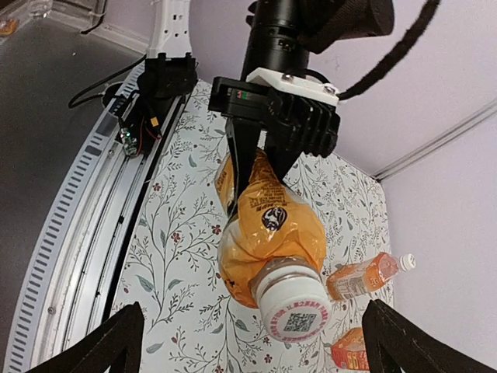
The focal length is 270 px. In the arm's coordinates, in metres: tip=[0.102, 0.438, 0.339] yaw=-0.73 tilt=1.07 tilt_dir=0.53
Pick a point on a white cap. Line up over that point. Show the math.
White cap: at (293, 306)
Spot straight below the gripper: (253, 320)
Error right in the picture ≈ 0.011 m
Error up in the picture ≈ 0.004 m
Picture right, in the arm's axes = (cos(yaw), sin(yaw)) = (cos(-0.73), sin(-0.73)) = (0.745, -0.667)
Picture up, in the arm's axes = (-sin(yaw), cos(yaw)) = (0.667, 0.745)
Move = error right × picture right + error up × picture up = 0.011 × (0.745, -0.667) + 0.004 × (0.667, 0.745) = (0.011, -0.004) m
Goal = tip + move = (0.102, 0.438) + (0.011, -0.004) = (0.113, 0.434) m
Distance to move = √(0.011² + (-0.004)²) = 0.012 m
Lined up before moving (within 0.02 m)? 0.012 < 0.02, so yes
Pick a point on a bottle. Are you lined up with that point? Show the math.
Bottle: at (354, 280)
Spot straight below the gripper: (253, 320)
Error right in the picture ≈ 0.358 m
Error up in the picture ≈ 0.077 m
Picture right, in the arm's axes = (cos(yaw), sin(yaw)) = (cos(-0.73), sin(-0.73)) = (0.745, -0.667)
Picture up, in the arm's axes = (-sin(yaw), cos(yaw)) = (0.667, 0.745)
Move = error right × picture right + error up × picture up = 0.358 × (0.745, -0.667) + 0.077 × (0.667, 0.745) = (0.318, -0.181) m
Goal = tip + move = (0.102, 0.438) + (0.318, -0.181) = (0.420, 0.257) m
Distance to move = √(0.318² + (-0.181)²) = 0.366 m
Lined up (within 0.02 m)? 0.366 ≥ 0.02, so no
